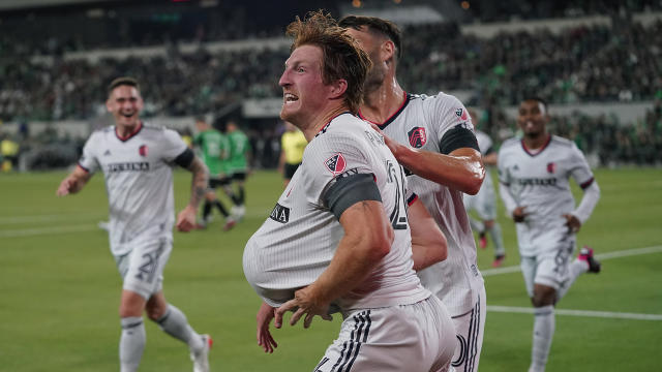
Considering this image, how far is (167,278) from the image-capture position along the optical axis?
1422 cm

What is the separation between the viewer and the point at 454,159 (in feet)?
14.2

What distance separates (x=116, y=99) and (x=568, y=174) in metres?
4.42

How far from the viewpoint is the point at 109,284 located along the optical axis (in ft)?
44.9

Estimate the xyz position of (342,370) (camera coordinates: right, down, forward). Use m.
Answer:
(0.04, 0.69, 3.50)

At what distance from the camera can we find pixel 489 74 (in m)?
50.1

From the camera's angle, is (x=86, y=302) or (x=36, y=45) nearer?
(x=86, y=302)

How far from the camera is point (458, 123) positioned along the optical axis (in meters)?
4.73

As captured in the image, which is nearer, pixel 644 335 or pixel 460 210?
pixel 460 210

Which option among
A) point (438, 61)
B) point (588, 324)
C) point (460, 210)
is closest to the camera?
point (460, 210)

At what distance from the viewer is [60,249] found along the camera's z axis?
18016 mm

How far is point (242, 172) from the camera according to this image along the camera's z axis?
24.3 meters

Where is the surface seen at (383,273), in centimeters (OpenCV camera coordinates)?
(20, 33, 352)

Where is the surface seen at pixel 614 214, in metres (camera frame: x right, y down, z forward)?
(6.96, 0.70, 22.86)

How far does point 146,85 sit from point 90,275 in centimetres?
4951

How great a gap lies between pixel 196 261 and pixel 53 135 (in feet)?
146

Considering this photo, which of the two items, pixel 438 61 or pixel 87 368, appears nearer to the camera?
pixel 87 368

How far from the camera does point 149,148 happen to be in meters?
8.38

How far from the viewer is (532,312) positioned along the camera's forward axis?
11.1 meters

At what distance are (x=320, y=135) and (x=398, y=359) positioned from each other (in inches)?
34.9

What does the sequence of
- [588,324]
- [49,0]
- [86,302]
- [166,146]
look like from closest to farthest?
[166,146], [588,324], [86,302], [49,0]

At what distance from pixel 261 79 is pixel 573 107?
21597 millimetres

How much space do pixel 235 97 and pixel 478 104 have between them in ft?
56.3
